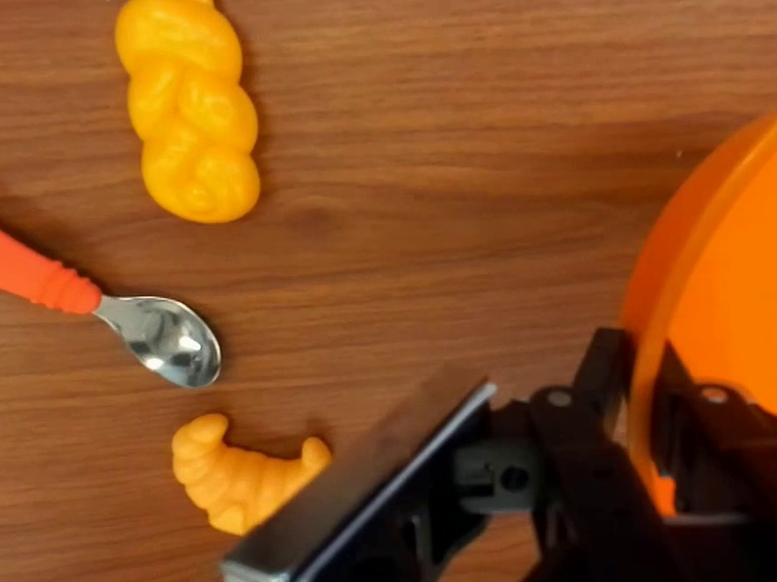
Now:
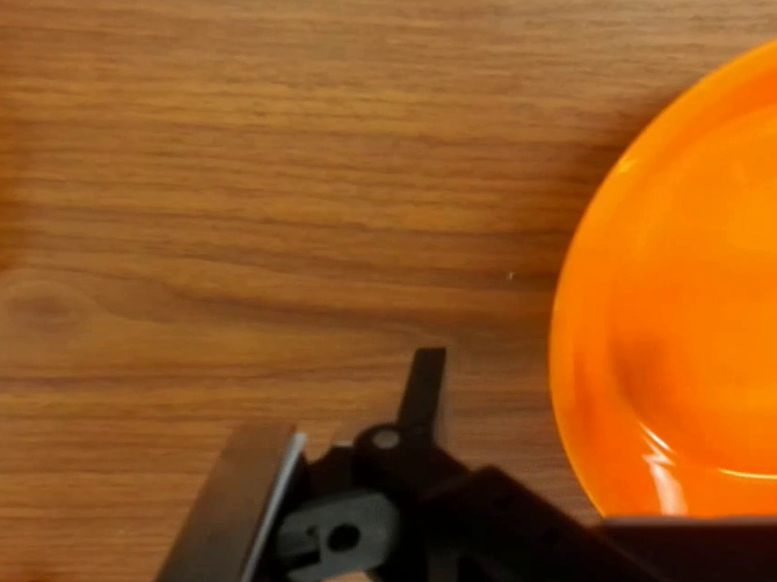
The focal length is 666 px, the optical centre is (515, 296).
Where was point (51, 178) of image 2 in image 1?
[317, 110]
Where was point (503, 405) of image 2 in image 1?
hidden
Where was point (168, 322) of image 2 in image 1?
[411, 220]
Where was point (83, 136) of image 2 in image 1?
[340, 73]
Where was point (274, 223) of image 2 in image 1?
[491, 130]
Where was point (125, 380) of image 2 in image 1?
[379, 270]
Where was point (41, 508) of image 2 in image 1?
[319, 377]
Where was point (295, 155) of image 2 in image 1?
[507, 71]
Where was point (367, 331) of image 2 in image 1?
[566, 212]
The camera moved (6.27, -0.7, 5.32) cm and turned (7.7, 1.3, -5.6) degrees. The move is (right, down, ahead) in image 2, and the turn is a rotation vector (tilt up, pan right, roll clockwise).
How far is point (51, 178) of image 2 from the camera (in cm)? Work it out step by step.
In image 1: (317, 110)
Lens distortion: small
With the camera's turn undone = (317, 110) rotated by (-7.7, -1.3, 5.6) degrees = (321, 184)
Disparity in x = 321 - 51 = 270 px
Pixels from centre = 321 - 515 = -194 px
Depth = (focal length × move right - pixels from centre × move ahead) / disparity = (666 × 6.27 - (-194) × 5.32) / 270 = (4175.82 - (-1032.08)) / 270 = 5207.9 / 270 = 19.3 cm
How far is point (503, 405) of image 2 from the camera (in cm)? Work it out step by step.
In image 1: hidden, so can't triangulate
Depth by eye ≈ 22.3 cm
